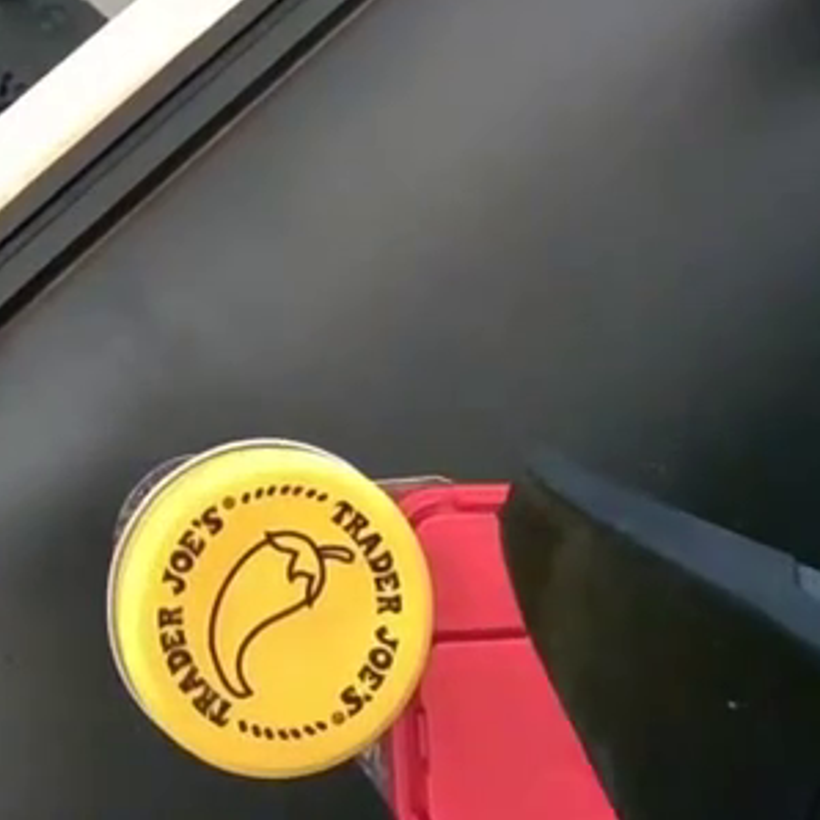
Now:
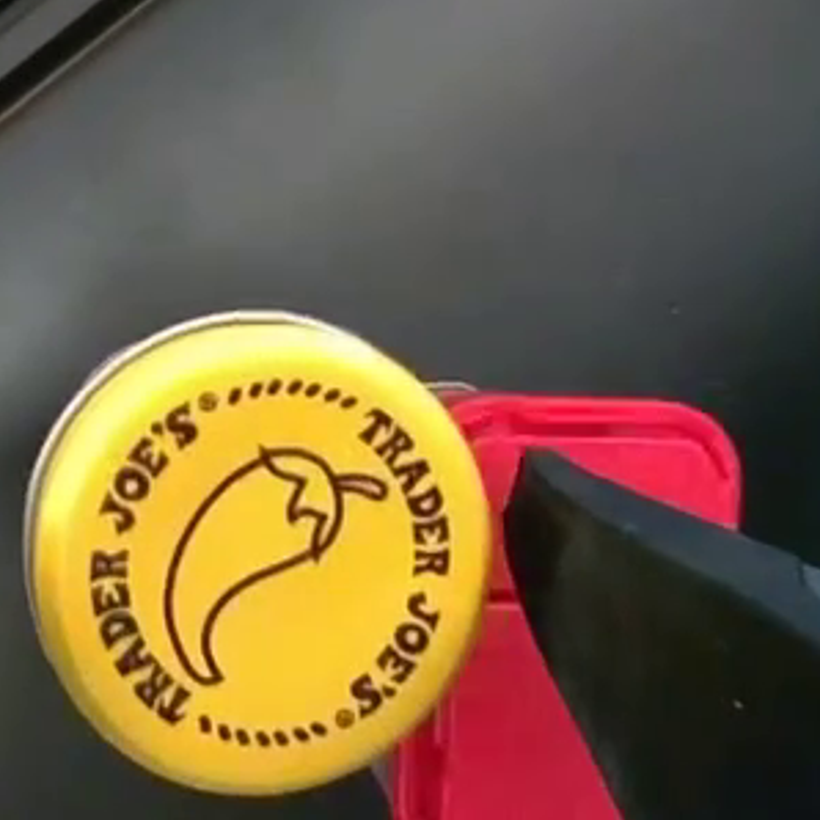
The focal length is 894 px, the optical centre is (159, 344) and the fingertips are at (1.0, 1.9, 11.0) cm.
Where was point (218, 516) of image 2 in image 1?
[241, 579]
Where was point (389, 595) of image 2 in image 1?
[362, 629]
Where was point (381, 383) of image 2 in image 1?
[344, 483]
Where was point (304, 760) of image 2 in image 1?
[312, 750]
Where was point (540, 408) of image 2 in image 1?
[472, 492]
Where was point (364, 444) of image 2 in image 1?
[335, 525]
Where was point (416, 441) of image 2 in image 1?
[371, 521]
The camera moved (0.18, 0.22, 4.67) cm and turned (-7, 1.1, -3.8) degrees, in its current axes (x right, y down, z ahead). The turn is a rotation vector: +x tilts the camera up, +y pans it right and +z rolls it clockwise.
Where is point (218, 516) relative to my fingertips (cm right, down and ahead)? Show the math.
Match in image 1: (241, 579)
Lens distortion: small
Without the rotation = (241, 579) rotated by (7, -1.1, 3.8) degrees = (210, 469)
Shift in y = 469 - 516 = -47 px
Pixels from centre = 469 - 344 = 125 px
Depth = (focal length * move down - pixels from centre * move ahead) / shift = (894 * 0.22 - 125 * 4.67) / (-47) = (196.68 - 583.75) / (-47) = -387.07 / (-47) = 8.2 cm
Right of the camera = (x - centre x) * depth / focal length = (218 - 159) * 8.2 / 894 = 0.5 cm
Down from the camera = (y - centre y) * depth / focal length = (516 - 344) * 8.2 / 894 = 1.6 cm
From the fingertips = (right, down, depth) - fingertips = (0.5, 1.6, 8.2) - (1.0, 1.9, 11.0) = (-0.5, -0.3, -2.8) cm
Is that point where the fingertips would close? maybe
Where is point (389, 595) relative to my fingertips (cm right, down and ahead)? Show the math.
Match in image 1: (362, 629)
Lens distortion: small
Without the rotation = (362, 629) rotated by (7, -1.1, 3.8) degrees = (323, 523)
Shift in y = 523 - 595 = -72 px
Pixels from centre = 523 - 344 = 179 px
Depth = (focal length * move down - pixels from centre * move ahead) / shift = (894 * 0.22 - 179 * 4.67) / (-72) = (196.68 - 835.93) / (-72) = -639.25 / (-72) = 8.9 cm
Right of the camera = (x - centre x) * depth / focal length = (389 - 159) * 8.9 / 894 = 2.3 cm
Down from the camera = (y - centre y) * depth / focal length = (595 - 344) * 8.9 / 894 = 2.5 cm
From the fingertips = (right, down, depth) - fingertips = (2.3, 2.5, 8.9) - (1.0, 1.9, 11.0) = (1.3, 0.6, -2.1) cm
Is that point where the fingertips would close? yes
